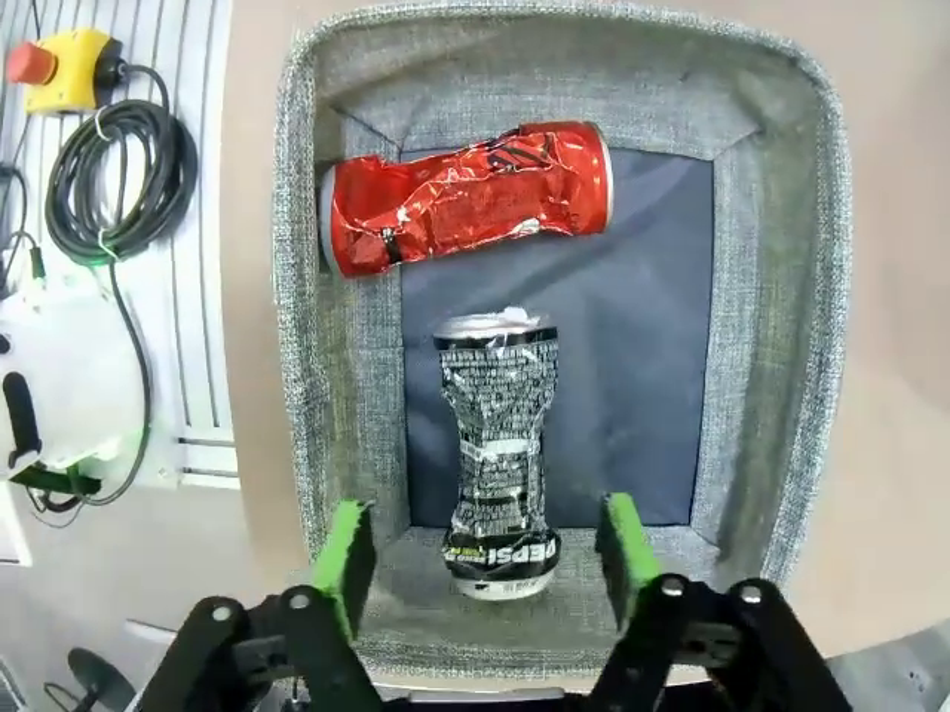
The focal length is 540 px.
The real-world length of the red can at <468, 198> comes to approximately 116 mm.
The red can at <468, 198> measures 43 mm across.
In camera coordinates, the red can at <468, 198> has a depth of 215 mm.
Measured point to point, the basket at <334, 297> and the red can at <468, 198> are 80 mm apart.
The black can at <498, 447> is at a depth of 230 mm.
